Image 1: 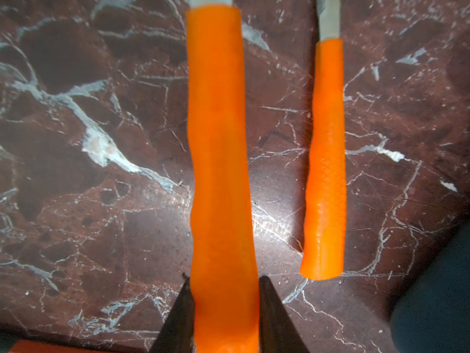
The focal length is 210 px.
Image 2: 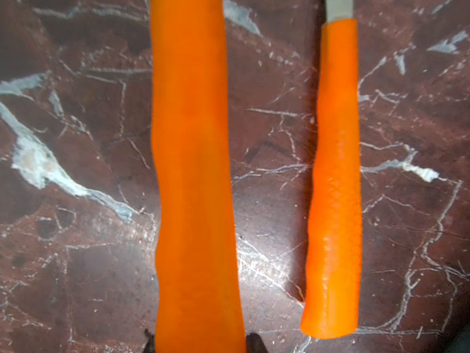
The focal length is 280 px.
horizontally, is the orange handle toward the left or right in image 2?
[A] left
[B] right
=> B
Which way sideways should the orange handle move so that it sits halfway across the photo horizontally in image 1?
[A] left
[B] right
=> A
